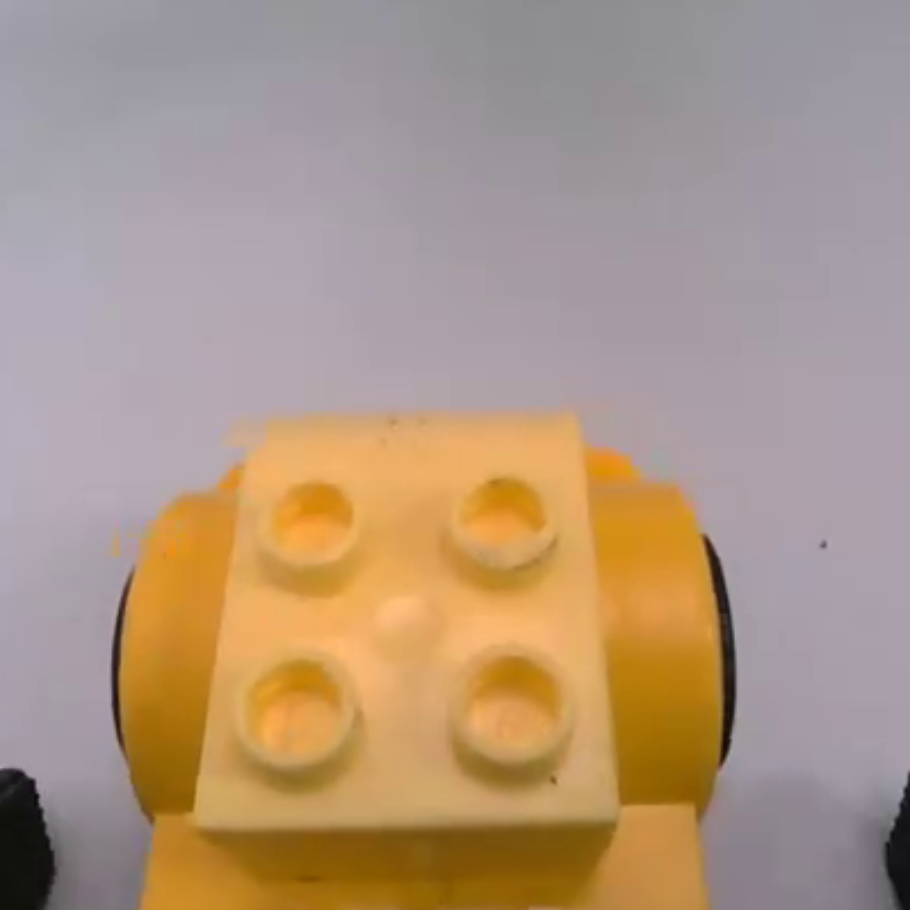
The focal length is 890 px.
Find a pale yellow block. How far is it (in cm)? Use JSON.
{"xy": [409, 815], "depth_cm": 6.7}
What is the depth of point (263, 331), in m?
0.145
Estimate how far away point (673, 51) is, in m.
0.187
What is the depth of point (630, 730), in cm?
8.0
